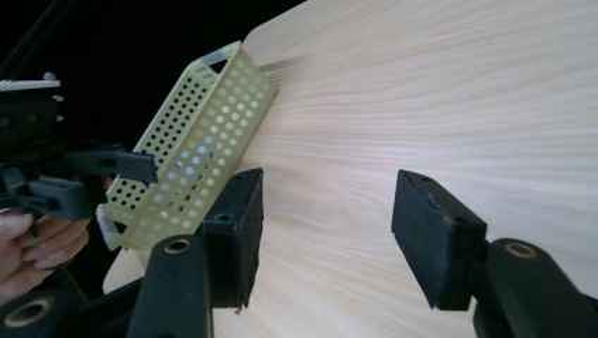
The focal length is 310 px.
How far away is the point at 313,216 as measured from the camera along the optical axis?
10.59 inches

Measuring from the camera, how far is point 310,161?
30.8cm

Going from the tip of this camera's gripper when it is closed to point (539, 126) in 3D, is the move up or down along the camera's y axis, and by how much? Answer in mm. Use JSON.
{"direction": "up", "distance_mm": 34}

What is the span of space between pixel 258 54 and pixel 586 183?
0.521 meters

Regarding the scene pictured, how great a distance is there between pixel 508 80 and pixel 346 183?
0.135 meters

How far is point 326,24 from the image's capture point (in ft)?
1.419

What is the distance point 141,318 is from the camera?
0.048 meters

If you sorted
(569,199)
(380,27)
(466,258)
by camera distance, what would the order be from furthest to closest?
1. (380,27)
2. (569,199)
3. (466,258)

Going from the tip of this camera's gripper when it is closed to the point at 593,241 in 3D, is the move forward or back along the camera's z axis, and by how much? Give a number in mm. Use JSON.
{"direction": "forward", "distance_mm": 26}

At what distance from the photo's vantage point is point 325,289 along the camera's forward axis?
0.736ft

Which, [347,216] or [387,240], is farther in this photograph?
[347,216]

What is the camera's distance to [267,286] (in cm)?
26.6

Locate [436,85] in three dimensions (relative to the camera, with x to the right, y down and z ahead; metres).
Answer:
(0.111, -0.068, 0.243)

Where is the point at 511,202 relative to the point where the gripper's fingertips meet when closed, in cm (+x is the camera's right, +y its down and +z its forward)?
(10.9, 1.0, 5.6)

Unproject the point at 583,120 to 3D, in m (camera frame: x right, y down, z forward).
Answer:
(0.153, -0.027, 0.163)

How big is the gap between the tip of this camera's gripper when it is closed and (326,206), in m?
0.154

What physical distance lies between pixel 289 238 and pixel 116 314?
21.9 cm

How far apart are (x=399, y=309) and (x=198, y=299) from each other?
0.534ft

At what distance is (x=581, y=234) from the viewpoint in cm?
14.2

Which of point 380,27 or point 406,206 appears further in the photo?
point 380,27

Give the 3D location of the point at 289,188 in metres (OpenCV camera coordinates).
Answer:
(-0.008, 0.018, 0.311)

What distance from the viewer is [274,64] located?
1.615 ft

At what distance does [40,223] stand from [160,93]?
80.7 cm

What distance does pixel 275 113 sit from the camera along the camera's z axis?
0.409 metres

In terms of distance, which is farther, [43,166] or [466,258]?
[43,166]

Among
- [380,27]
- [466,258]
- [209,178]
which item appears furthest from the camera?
[209,178]

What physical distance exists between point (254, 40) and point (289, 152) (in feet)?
1.287
